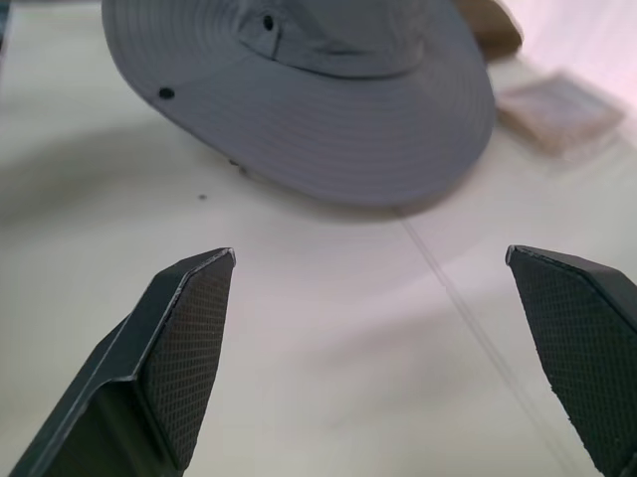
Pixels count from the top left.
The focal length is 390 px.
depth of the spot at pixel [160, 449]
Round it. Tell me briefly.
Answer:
Looks like 6 cm.
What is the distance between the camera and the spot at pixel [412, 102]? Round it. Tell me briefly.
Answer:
It's 28 cm away.
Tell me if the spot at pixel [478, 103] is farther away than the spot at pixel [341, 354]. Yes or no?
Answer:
Yes.
